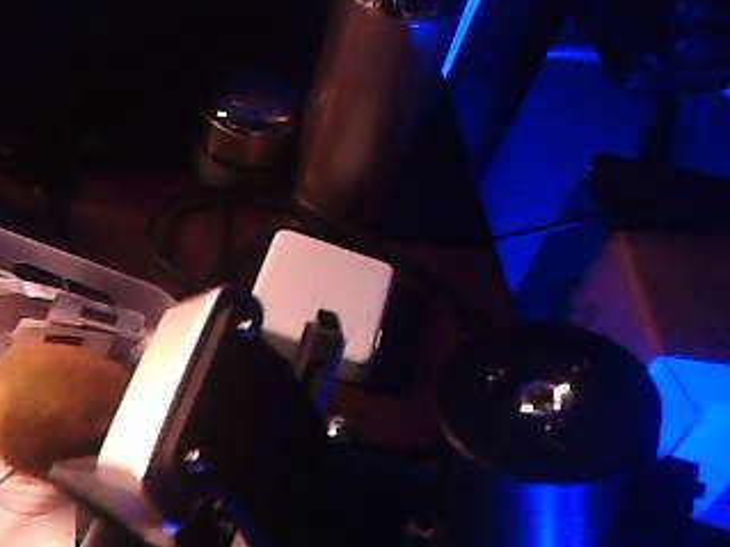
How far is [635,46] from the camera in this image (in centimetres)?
175.6

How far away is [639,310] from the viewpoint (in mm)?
683

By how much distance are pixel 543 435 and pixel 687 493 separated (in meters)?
0.053

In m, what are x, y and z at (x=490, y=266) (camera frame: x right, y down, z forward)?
(0.084, -0.005, 0.705)

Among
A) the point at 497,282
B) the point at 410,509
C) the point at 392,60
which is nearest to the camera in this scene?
the point at 410,509

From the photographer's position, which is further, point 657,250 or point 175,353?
point 657,250

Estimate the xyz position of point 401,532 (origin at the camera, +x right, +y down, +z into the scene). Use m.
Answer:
(0.012, 0.085, 0.353)

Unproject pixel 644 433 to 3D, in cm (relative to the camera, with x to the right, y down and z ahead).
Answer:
(7.7, 4.4, 30.2)

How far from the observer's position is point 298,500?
1.153 feet

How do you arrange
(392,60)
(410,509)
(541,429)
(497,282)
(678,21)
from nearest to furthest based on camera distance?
(541,429)
(410,509)
(392,60)
(497,282)
(678,21)

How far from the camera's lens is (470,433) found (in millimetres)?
299

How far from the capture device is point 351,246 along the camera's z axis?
0.683 metres

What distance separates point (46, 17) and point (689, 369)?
508mm

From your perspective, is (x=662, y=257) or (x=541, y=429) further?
(x=662, y=257)

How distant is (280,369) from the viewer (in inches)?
13.28

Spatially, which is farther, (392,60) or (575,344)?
(392,60)

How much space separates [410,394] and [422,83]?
0.599ft

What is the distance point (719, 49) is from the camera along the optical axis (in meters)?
1.716

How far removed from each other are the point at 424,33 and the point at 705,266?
0.894ft

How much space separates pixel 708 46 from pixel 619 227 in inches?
43.65

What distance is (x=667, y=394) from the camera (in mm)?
682

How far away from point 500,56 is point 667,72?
2.922 ft

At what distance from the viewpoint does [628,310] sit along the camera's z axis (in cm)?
69.3
